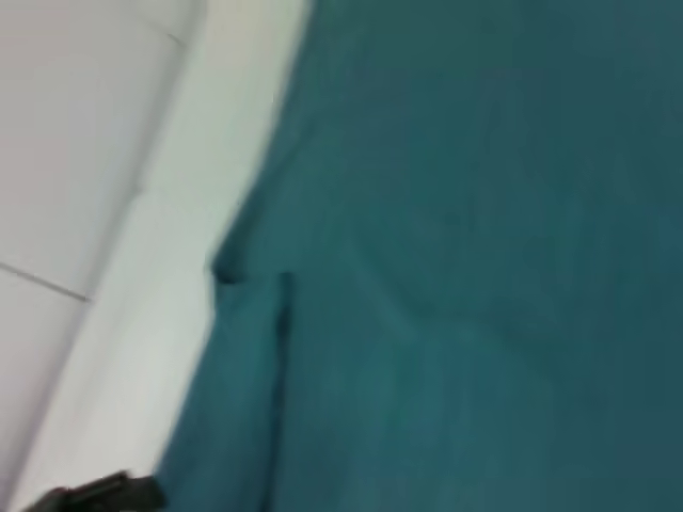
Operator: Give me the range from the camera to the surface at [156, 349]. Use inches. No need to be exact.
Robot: 24 inches
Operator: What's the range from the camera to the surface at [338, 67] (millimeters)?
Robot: 572 millimeters
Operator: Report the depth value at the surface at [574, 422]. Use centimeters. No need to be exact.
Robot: 29 centimeters
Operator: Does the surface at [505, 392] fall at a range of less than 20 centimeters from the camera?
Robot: nope
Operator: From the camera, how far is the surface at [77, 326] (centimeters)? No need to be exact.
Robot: 77 centimeters
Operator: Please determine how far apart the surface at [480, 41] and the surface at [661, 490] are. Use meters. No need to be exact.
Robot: 0.31 meters
